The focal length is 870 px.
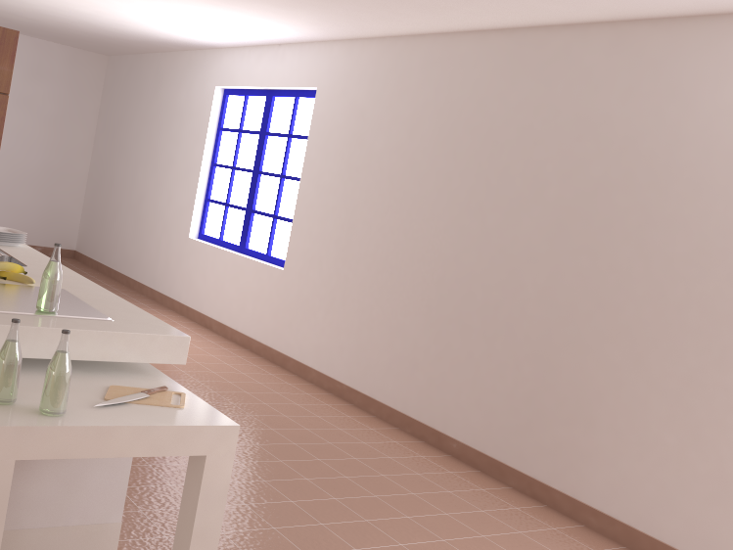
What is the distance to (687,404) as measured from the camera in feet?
13.1

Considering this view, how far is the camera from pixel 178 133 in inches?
334

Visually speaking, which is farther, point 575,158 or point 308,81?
point 308,81

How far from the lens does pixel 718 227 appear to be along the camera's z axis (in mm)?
3962

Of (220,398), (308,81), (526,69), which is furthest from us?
(308,81)

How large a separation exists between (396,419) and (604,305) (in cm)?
167

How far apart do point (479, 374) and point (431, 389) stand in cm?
41

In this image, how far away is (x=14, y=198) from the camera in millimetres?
9907

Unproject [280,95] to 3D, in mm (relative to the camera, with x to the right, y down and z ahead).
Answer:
(-723, -1508, 7207)

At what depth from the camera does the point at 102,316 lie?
2961 mm

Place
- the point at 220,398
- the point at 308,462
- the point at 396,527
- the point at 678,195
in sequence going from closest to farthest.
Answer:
the point at 396,527, the point at 678,195, the point at 308,462, the point at 220,398

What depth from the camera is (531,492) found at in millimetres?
4631

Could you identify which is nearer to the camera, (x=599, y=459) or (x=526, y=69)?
(x=599, y=459)

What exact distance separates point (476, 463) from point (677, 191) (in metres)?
1.86

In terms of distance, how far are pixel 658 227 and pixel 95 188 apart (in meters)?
7.56

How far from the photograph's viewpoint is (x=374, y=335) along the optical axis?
578cm

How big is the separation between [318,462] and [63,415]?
2310 millimetres

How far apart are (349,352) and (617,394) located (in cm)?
214

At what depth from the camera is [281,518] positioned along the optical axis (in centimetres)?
364

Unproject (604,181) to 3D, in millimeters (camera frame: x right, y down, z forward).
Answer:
(1202, -475, 4461)

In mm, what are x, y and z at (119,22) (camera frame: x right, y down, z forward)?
(-2173, -2221, 7465)

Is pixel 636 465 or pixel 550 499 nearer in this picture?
pixel 636 465

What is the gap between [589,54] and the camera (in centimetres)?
460
